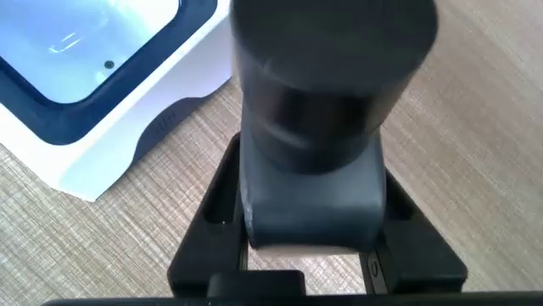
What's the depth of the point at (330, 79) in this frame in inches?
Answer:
That's 1.7 inches.
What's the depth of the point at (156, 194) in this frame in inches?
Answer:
That's 6.2 inches.
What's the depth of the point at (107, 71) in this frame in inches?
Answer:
That's 4.1 inches.
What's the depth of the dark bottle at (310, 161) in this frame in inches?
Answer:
That's 2.5 inches.
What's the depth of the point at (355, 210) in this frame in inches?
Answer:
That's 2.8 inches.
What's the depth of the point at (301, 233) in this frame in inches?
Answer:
That's 2.9 inches.
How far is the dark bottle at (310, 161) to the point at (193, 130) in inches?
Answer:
Around 4.7 inches.
